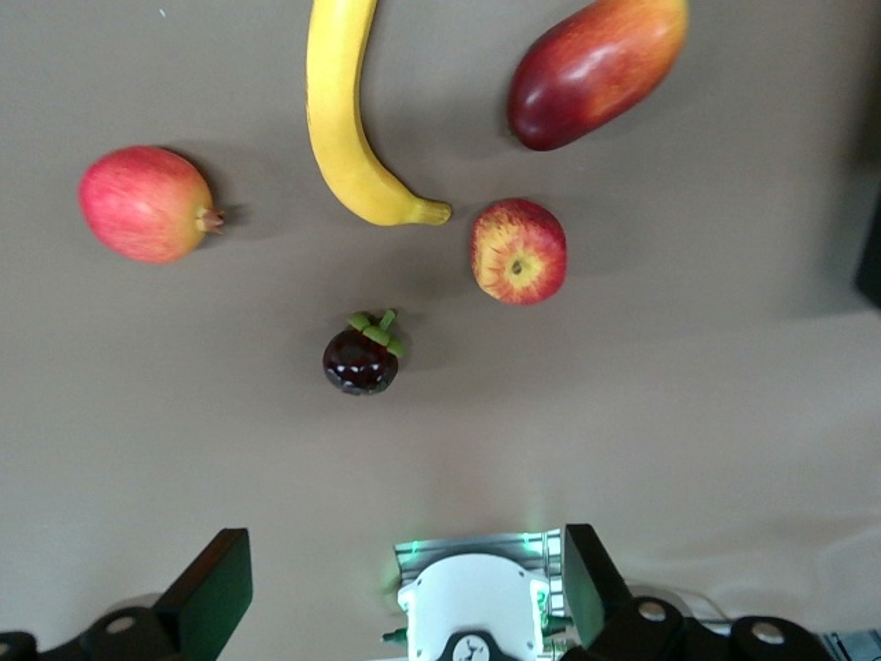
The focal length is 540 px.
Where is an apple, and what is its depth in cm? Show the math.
Pixel: (518, 240)
Edge pixels: (518, 198), (518, 303)
Size in the image = 303 - 198 = 105 px
True size ≈ 7.4 cm
Depth = focal length · true size / size in the image = 540 · 7.4 / 105 = 38.1 cm
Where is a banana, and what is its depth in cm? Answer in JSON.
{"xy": [359, 179], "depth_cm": 36.0}
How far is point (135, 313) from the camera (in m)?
0.453
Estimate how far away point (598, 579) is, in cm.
11.9
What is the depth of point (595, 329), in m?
0.464
